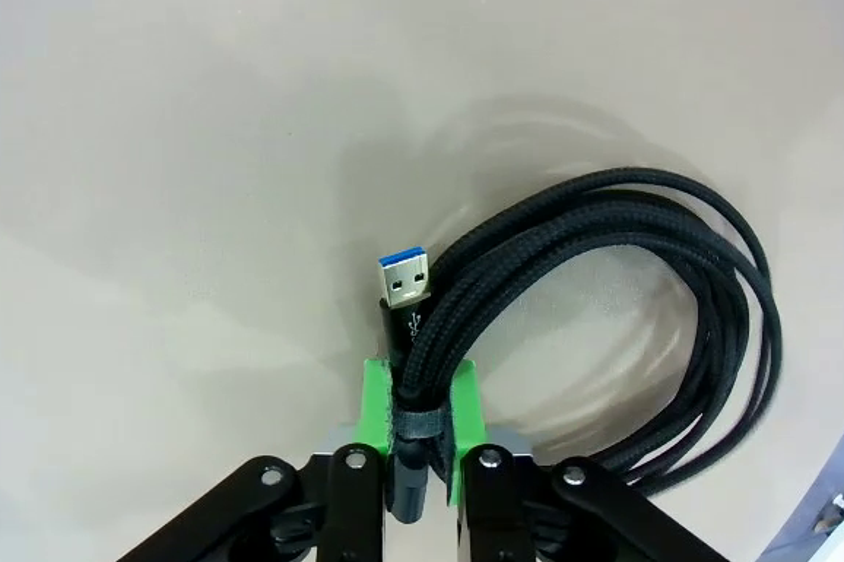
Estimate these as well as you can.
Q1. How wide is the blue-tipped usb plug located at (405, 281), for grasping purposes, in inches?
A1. 0.4 inches

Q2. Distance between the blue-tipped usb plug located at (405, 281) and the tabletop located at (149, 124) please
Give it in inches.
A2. 3.2 inches

